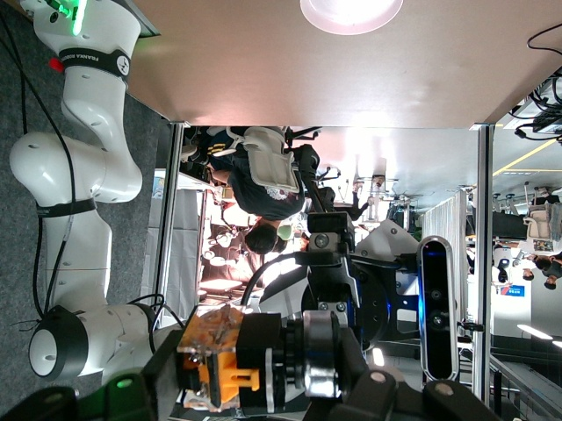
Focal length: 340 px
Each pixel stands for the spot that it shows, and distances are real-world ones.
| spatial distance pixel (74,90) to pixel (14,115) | 0.269 m. |
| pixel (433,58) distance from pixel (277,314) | 0.869 m. |
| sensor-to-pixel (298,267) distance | 0.319 m. |
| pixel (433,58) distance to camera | 0.814 m. |
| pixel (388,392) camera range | 0.103 m. |
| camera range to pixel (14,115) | 0.784 m. |
